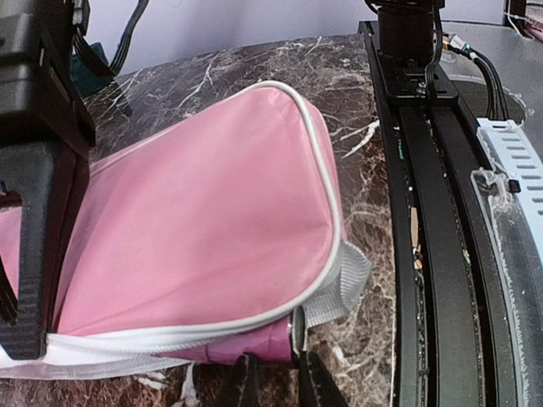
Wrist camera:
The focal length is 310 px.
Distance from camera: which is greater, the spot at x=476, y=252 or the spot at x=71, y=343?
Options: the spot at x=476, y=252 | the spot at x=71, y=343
the spot at x=476, y=252
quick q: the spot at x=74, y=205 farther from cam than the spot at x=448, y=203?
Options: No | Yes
No
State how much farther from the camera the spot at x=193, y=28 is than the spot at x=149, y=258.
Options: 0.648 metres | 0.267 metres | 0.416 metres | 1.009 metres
0.416 metres
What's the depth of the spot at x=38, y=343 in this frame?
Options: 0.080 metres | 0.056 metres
0.080 metres
